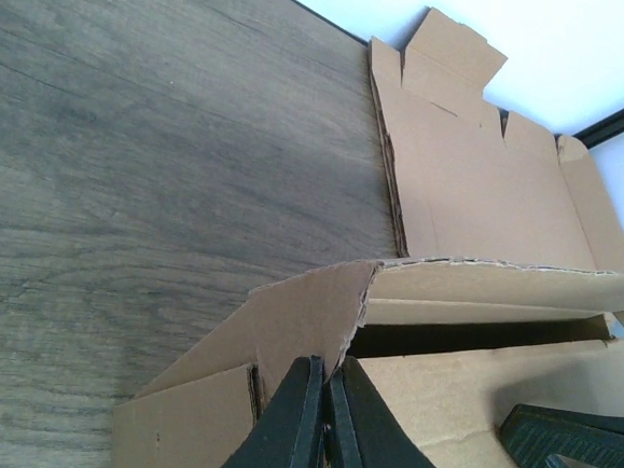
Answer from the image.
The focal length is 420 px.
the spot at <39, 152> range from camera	28.6 cm
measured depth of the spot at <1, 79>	29.1 cm
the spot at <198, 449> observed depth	15.8 cm
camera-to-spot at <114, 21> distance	36.1 cm
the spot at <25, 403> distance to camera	23.3 cm
